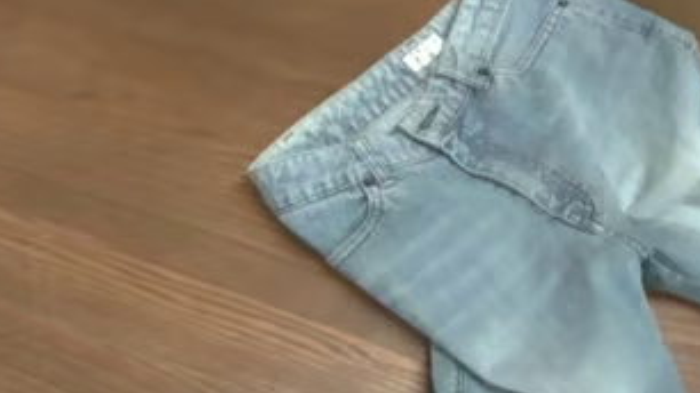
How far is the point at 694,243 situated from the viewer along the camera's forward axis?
0.604 metres

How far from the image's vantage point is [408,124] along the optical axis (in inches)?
24.30

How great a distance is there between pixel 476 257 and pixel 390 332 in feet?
0.295

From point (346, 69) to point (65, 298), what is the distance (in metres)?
0.304

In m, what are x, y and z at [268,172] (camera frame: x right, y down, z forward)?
(-0.064, -0.019, 0.586)

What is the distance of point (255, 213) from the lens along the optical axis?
1.971ft

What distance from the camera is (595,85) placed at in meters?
0.632

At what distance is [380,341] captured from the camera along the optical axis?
0.561 meters

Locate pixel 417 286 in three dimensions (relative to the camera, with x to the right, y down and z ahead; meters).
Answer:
(0.051, 0.069, 0.565)

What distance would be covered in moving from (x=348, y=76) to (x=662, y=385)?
0.359 metres

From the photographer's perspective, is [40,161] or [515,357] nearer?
[515,357]

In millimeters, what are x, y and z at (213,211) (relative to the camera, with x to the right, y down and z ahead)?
(-110, 12, 600)

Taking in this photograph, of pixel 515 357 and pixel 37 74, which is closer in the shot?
pixel 515 357

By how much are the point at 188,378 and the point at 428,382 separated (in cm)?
17.7

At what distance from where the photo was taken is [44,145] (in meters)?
0.618

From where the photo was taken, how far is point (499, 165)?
1.988 ft

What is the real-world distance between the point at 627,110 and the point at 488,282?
19.2 cm

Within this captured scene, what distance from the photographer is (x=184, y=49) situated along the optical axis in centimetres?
66.5

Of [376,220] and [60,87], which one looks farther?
[60,87]

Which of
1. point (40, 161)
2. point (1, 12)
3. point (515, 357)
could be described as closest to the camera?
point (515, 357)

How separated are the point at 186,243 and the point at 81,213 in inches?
3.51

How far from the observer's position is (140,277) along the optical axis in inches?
22.58

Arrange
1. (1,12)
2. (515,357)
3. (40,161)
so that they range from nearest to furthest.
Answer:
(515,357)
(40,161)
(1,12)
